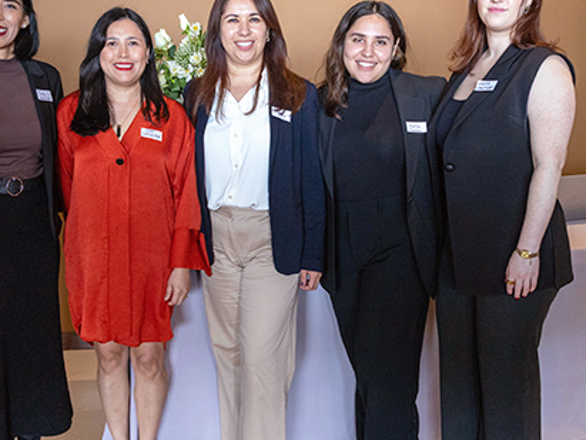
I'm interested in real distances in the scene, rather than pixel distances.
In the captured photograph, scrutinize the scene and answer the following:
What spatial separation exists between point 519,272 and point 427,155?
0.45 m

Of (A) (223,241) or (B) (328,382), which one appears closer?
(A) (223,241)

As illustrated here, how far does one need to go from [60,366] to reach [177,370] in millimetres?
454

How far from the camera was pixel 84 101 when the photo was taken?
2.15 meters

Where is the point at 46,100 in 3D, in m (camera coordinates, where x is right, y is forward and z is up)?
(-0.78, 2.13, 0.38)

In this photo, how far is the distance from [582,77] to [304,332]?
8.03 feet

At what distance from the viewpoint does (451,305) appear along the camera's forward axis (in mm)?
2333

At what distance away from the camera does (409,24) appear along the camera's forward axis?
379 centimetres

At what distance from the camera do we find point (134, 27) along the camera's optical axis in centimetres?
211

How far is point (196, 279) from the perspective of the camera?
2.58m

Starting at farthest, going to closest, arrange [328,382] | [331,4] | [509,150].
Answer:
[331,4]
[328,382]
[509,150]

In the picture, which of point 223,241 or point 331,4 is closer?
point 223,241

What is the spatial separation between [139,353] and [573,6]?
121 inches

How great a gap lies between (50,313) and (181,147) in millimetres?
715

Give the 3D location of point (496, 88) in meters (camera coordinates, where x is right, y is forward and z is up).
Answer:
(0.60, 2.11, 0.39)

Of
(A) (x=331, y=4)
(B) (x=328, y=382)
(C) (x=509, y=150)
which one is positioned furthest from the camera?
(A) (x=331, y=4)

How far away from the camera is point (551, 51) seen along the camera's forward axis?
2097 mm

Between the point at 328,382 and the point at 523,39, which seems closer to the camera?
the point at 523,39

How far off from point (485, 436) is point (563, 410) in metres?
0.78

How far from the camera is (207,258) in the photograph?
7.48ft

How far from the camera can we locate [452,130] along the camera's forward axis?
2.16 metres

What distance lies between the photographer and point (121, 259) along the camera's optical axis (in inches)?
85.2

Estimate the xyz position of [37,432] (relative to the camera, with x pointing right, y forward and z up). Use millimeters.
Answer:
(-869, 2288, -725)
